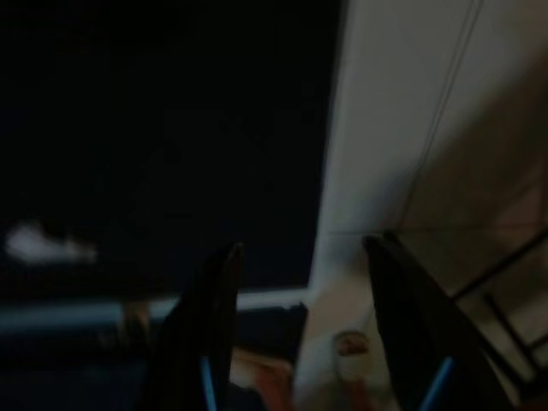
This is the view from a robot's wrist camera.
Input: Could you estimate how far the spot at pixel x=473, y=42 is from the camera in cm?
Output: 43.0
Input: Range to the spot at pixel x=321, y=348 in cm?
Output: 79.7
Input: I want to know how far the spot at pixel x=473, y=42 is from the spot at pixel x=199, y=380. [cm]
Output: 50.4
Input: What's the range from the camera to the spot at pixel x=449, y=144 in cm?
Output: 51.9
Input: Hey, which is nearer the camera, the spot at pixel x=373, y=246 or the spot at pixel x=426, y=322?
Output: spot at pixel x=426, y=322
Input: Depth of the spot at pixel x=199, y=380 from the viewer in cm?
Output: 6.9
